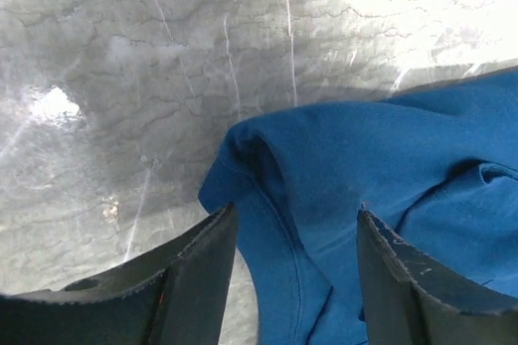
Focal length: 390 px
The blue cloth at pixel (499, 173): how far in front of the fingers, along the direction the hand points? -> 0.035m
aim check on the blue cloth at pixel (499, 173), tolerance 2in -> Nope
